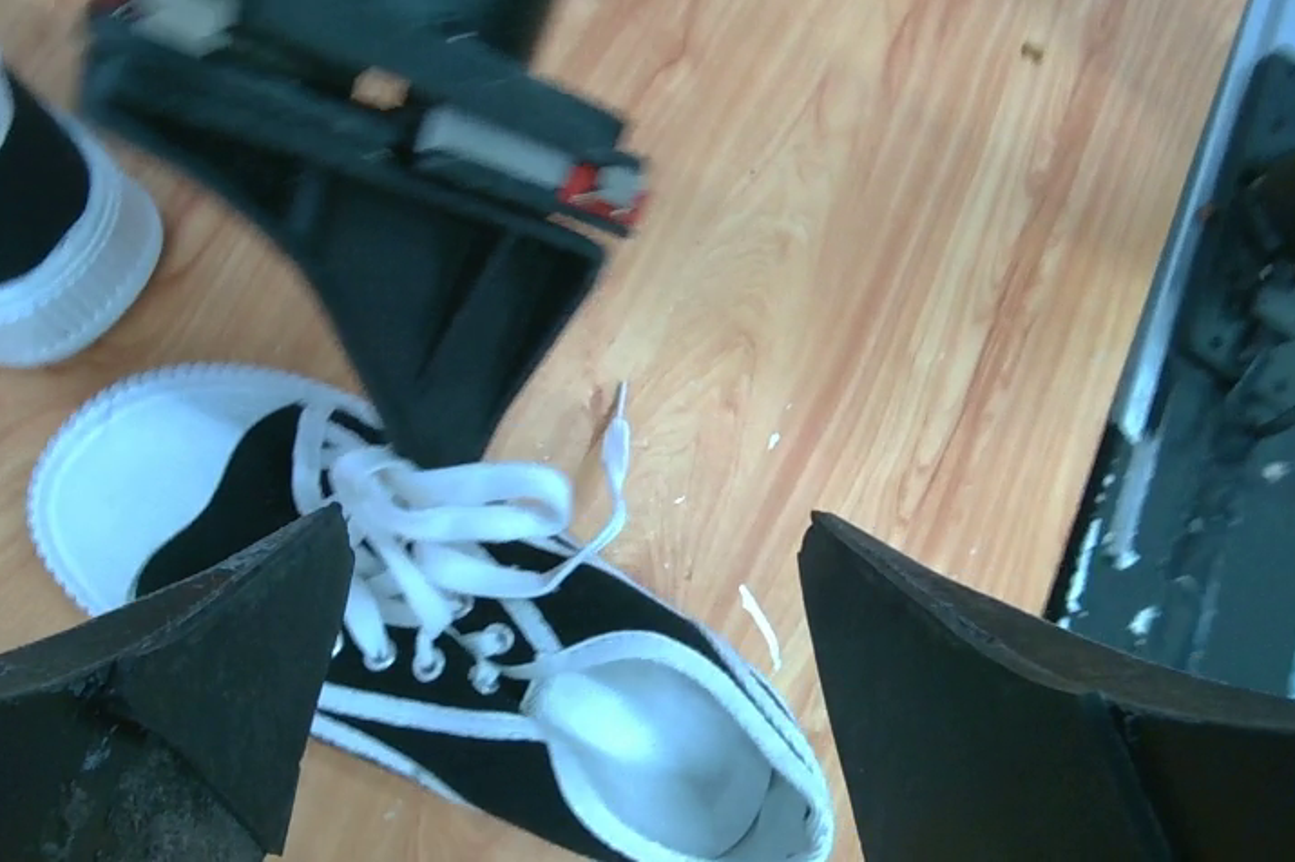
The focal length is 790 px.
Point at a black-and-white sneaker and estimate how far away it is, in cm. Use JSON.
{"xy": [527, 689], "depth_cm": 21.2}
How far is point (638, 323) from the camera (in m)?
0.305
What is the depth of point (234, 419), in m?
0.226
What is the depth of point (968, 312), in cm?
34.5
